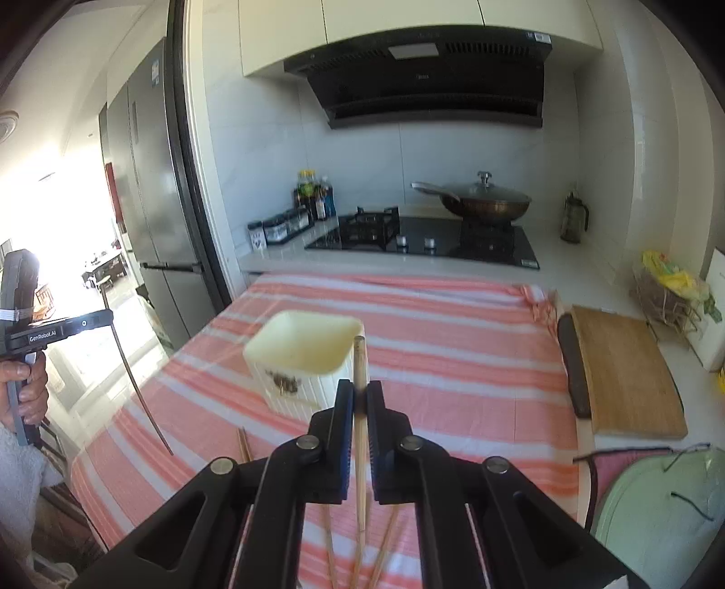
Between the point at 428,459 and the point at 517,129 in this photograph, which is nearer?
the point at 428,459

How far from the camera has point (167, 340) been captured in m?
1.758

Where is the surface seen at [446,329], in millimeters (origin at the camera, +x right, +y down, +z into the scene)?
(186, 35, 564)

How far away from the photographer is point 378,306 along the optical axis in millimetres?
668

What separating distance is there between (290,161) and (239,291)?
2.091 ft

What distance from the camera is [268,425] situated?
411mm

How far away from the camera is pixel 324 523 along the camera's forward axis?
27.0cm

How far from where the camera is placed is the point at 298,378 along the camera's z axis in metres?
0.346

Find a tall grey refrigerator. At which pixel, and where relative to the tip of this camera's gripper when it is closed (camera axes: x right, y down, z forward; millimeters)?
[145, 190], offset (-979, -600, 785)

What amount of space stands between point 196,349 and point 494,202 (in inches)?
34.75

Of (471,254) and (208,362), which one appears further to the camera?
(471,254)

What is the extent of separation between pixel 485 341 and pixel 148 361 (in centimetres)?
315.3

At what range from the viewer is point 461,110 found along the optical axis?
0.773 meters

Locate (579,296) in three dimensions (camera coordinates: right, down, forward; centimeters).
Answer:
(53.4, -4.0, 51.5)

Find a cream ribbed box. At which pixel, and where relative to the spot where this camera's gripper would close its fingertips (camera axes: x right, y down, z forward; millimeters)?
(308, 358), offset (-85, 42, 342)

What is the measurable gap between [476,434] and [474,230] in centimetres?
65.9

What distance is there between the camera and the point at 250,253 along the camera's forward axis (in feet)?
3.236

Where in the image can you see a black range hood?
[431,77]

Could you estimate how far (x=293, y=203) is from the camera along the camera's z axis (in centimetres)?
118.9

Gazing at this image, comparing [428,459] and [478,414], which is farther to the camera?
[478,414]
